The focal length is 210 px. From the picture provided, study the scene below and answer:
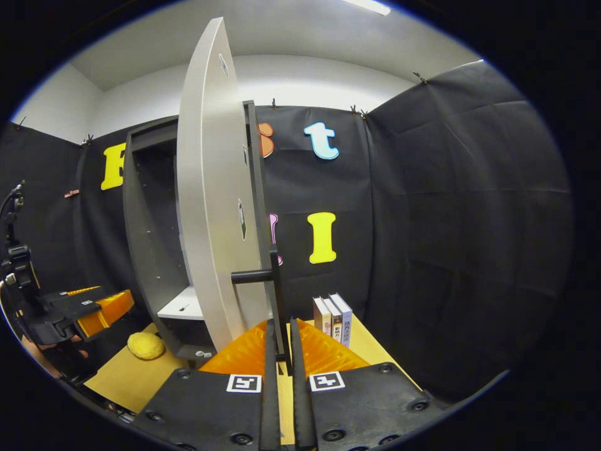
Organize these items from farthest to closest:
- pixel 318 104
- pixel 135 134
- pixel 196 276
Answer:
pixel 318 104
pixel 135 134
pixel 196 276

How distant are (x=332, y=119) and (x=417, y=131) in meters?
0.51

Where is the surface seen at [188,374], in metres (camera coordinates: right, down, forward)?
(-0.043, 0.069, 0.051)

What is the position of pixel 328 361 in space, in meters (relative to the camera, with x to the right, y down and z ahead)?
(0.016, 0.071, 0.073)

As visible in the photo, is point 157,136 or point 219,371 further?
point 157,136

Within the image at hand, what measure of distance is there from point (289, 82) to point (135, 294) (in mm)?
1638

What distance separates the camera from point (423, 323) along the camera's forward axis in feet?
2.29

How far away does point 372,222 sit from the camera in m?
1.06

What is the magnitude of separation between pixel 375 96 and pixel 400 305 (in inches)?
59.56

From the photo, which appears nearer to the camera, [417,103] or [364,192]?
[417,103]

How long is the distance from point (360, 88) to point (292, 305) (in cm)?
166.6

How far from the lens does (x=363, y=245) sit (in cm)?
104.8

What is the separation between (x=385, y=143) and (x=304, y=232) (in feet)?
2.31

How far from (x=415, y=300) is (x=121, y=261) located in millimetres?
1381

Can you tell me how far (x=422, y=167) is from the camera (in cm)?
75.2

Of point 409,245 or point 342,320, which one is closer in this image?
point 342,320

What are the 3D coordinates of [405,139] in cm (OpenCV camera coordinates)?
(52.5, -46.9, 81.0)

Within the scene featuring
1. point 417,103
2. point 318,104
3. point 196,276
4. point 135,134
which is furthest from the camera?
point 318,104

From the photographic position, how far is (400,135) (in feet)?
2.73

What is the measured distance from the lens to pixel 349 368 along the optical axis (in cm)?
6.6

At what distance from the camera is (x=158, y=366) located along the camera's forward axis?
29.5 centimetres

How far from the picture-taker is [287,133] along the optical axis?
0.96 metres

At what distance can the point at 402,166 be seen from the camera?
858mm
